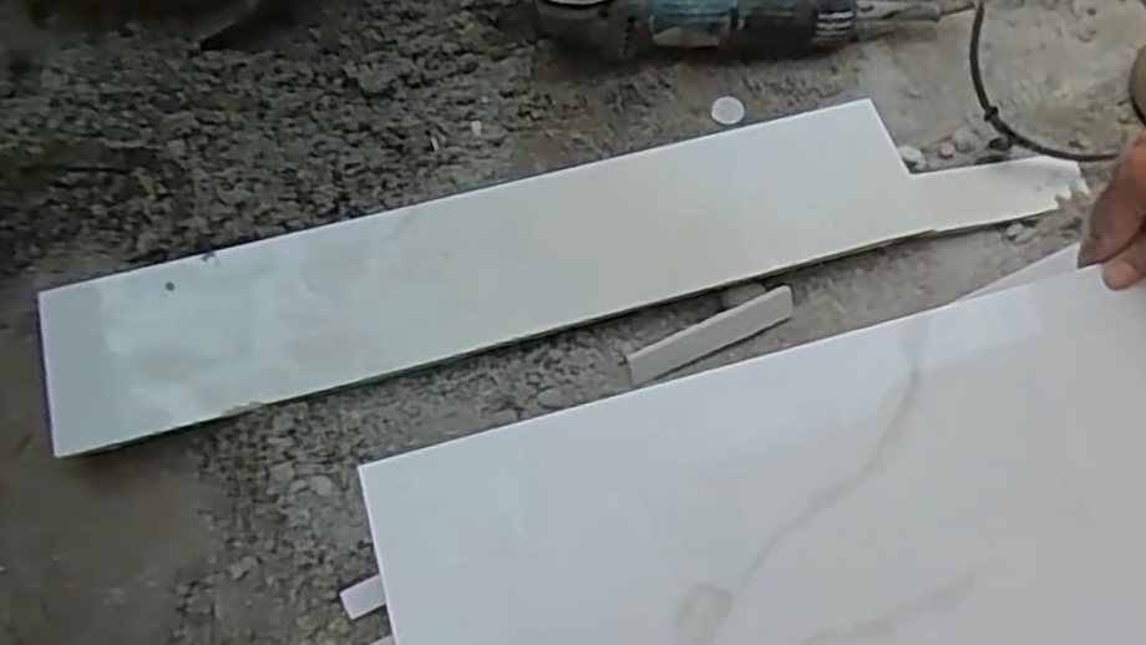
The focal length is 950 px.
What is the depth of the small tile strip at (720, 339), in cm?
64.6
